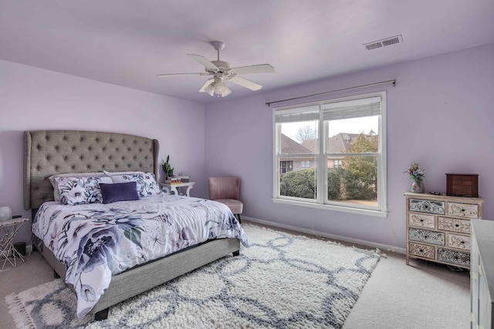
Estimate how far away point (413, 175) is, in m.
2.84
